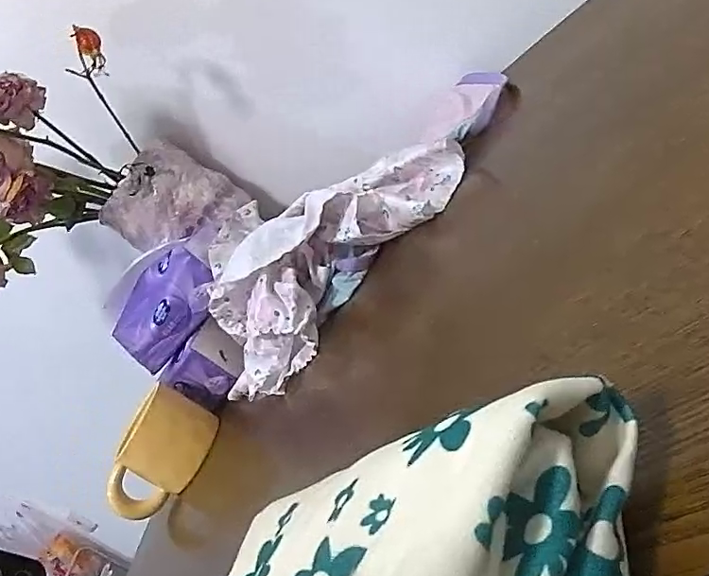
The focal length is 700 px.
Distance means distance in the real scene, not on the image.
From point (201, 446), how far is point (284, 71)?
41.2 cm

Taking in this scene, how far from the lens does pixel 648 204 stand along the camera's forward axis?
10.85 inches

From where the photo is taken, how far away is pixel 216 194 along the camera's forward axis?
814 millimetres

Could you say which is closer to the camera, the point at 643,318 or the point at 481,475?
the point at 481,475

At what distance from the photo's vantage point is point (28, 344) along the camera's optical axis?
127.7 cm

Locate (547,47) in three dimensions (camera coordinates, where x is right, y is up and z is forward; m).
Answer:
(0.163, 0.220, 0.592)

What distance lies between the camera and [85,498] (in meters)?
1.69

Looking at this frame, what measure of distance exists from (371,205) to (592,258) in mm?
281

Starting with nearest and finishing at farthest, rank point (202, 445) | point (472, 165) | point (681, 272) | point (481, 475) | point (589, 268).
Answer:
1. point (481, 475)
2. point (681, 272)
3. point (589, 268)
4. point (472, 165)
5. point (202, 445)

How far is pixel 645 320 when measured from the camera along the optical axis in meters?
0.23

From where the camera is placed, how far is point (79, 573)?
185.5 cm

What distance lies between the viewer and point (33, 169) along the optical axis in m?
0.72

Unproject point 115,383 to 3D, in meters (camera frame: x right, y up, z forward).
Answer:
(-0.454, -0.164, 1.276)

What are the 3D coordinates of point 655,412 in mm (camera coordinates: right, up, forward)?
(89, -36, 194)

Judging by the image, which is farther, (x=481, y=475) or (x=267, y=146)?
(x=267, y=146)

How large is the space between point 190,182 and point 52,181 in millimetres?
162

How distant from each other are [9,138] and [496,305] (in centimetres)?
60.7

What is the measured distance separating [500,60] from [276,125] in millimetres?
271

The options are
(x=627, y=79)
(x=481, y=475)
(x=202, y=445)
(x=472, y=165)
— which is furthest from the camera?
(x=202, y=445)

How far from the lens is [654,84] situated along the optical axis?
1.149 feet

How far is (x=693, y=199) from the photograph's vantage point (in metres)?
0.25

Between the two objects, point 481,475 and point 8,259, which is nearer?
point 481,475

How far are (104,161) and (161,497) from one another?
442 millimetres
